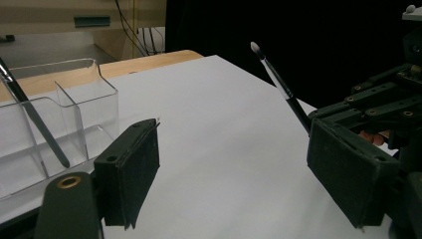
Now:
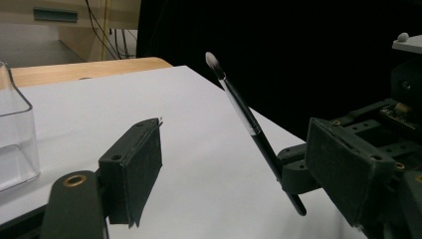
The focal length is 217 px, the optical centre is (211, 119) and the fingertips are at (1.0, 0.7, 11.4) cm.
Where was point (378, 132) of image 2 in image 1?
[394, 92]
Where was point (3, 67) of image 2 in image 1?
[93, 63]
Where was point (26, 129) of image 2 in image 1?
[109, 111]
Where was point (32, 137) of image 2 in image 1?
[115, 117]
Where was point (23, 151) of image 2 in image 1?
[105, 129]
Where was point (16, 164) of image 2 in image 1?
[103, 139]
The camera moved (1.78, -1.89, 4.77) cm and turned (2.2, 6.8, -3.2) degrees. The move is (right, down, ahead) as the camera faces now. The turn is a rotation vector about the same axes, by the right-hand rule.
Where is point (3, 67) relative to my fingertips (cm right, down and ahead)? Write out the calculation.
In image 1: (93, 63)
Lens distortion: small
Corrected for the turn = (93, 63) rotated by (-2.2, -6.8, 3.2) degrees = (62, 60)
Parallax in x = 62 - 3 = 59 px
Pixels from centre = 62 - 211 = -149 px
Depth = (focal length * move right - pixels from centre * move ahead) / parallax = (217 * 1.78 - (-149) * 4.77) / 59 = (386.26 - (-710.73)) / 59 = 1096.99 / 59 = 18.6 cm
Right of the camera: about -18.0 cm
Down from the camera: about -4.5 cm
Offset = (right, down, depth) - fingertips = (-18.0, -4.5, 18.6) - (1.0, 0.7, 11.4) = (-19.0, -5.2, 7.2) cm
Between the fingers? no
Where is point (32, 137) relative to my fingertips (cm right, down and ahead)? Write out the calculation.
In image 1: (115, 117)
Lens distortion: small
Corrected for the turn = (115, 117) rotated by (-2.2, -6.8, 3.2) degrees = (82, 119)
Parallax in x = 82 - 32 = 50 px
Pixels from centre = 82 - 211 = -129 px
Depth = (focal length * move right - pixels from centre * move ahead) / parallax = (217 * 1.78 - (-129) * 4.77) / 50 = (386.26 - (-615.33)) / 50 = 1001.59 / 50 = 20.0 cm
Right of the camera: about -16.7 cm
Down from the camera: about 1.7 cm
Offset = (right, down, depth) - fingertips = (-16.7, 1.7, 20.0) - (1.0, 0.7, 11.4) = (-17.7, 1.0, 8.6) cm
Between the fingers? no
